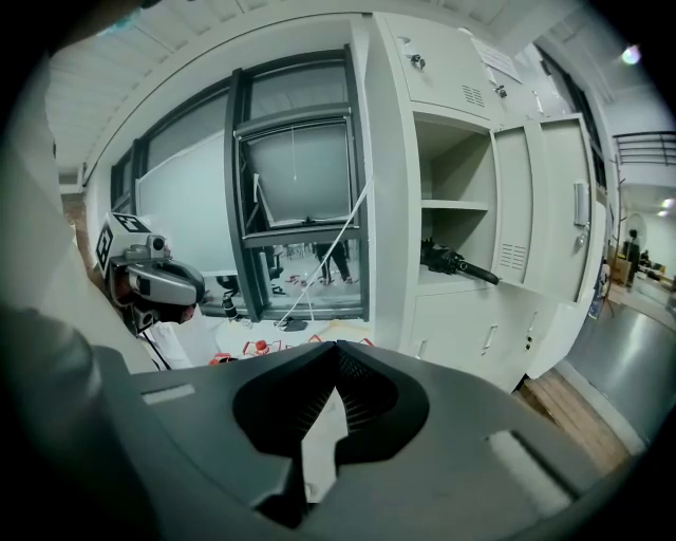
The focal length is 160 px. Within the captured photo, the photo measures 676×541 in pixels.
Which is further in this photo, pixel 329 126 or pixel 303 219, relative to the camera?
pixel 303 219

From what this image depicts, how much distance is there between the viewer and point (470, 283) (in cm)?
36.4

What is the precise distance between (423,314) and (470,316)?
0.17 m

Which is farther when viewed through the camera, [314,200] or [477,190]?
[314,200]

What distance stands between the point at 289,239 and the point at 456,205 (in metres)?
0.94

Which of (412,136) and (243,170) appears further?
(243,170)

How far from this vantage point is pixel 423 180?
0.64 meters

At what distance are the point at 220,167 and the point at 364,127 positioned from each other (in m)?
1.05

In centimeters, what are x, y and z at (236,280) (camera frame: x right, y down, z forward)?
(-89.1, 11.8, 124.2)

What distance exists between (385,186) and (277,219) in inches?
41.56

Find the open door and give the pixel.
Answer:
(544, 201)

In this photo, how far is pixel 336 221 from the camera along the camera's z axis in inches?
49.46

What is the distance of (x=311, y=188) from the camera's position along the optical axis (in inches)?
45.63

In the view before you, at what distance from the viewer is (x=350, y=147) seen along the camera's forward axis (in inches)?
34.12

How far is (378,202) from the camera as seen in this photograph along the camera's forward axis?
623 mm

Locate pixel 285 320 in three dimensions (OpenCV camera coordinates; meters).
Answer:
(-0.423, 0.428, 1.198)

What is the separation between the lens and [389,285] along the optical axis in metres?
0.54

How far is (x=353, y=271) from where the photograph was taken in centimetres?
125.0

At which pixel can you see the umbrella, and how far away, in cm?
(456, 262), 39.7 cm
